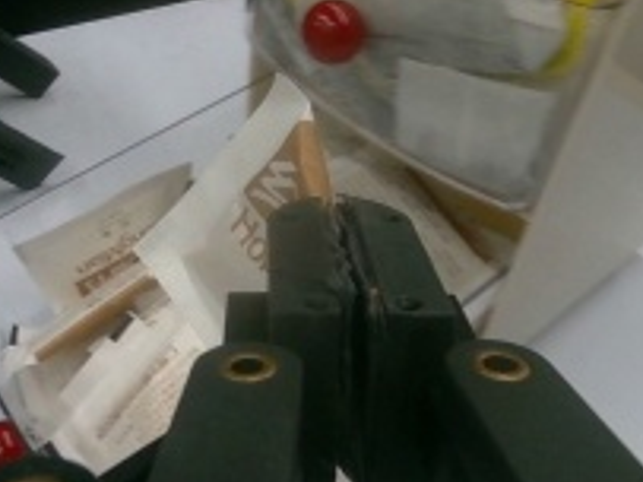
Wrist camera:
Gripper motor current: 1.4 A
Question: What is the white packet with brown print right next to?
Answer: It is right next to the tips of the dark gripper jaws.

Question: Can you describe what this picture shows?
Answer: A dark robotic gripper is at a white and brown printed paper packet, with more packets on a white surface and a clear container with a red ball-shaped object behind.

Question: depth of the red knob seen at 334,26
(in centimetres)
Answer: 17.7 cm

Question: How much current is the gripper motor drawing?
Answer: 1.4 A

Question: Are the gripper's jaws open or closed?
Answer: Closed, or very nearly so

